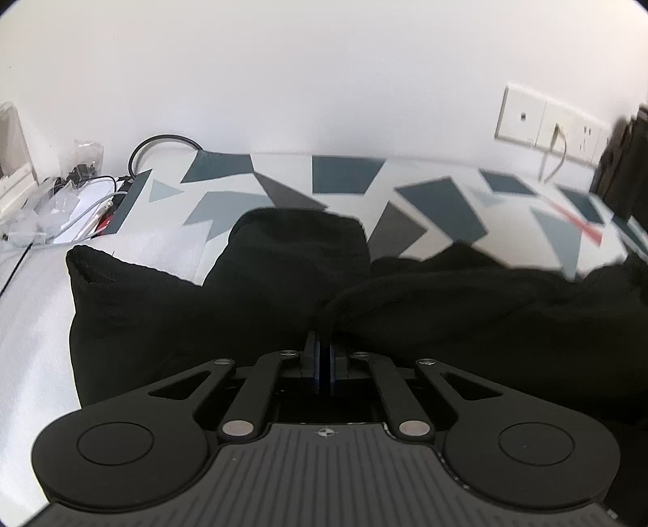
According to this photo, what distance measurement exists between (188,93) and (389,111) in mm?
307

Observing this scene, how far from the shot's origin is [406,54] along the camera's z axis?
13.56 inches

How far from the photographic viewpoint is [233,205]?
33.8 centimetres

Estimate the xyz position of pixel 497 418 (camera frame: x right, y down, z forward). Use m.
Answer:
(0.040, 0.036, 0.056)

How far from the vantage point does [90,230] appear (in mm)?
331

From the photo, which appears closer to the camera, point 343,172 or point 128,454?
point 128,454

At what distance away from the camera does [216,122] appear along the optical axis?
40.6 cm

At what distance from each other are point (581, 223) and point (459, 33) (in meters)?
0.350

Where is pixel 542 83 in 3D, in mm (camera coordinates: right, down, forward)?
(378, -316, 352)

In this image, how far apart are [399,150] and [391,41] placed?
0.178 metres

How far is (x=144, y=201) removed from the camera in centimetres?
35.5

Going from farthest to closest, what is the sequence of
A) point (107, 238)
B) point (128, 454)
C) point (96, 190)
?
point (96, 190) > point (107, 238) > point (128, 454)

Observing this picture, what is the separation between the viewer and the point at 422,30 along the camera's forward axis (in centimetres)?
31.7

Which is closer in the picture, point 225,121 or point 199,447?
point 199,447

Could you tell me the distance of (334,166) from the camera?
41.5 cm

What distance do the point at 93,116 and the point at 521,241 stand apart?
26.62 inches

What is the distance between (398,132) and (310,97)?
5.74 inches

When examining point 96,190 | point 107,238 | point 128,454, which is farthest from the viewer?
point 96,190

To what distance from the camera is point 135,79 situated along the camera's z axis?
332 mm

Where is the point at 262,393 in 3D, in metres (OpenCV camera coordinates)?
(-0.017, 0.034, 0.073)

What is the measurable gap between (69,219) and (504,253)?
596mm

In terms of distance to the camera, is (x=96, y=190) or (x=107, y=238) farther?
(x=96, y=190)

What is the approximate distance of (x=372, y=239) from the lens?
0.978 feet
